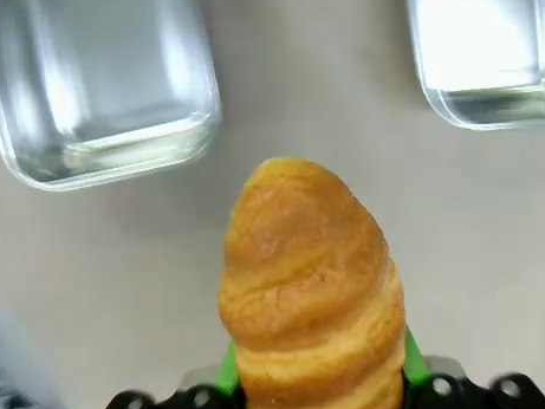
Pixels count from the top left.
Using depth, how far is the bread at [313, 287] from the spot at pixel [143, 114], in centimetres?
Approximately 20.7 centimetres.

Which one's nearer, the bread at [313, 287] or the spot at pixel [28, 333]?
Going with the bread at [313, 287].

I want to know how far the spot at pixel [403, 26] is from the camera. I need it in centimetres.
Approximately 24.3 centimetres.

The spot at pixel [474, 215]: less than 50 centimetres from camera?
yes

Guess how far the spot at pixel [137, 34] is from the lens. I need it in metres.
The spot at pixel [137, 34] sits about 0.246 metres away.

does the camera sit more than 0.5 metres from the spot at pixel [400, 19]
no

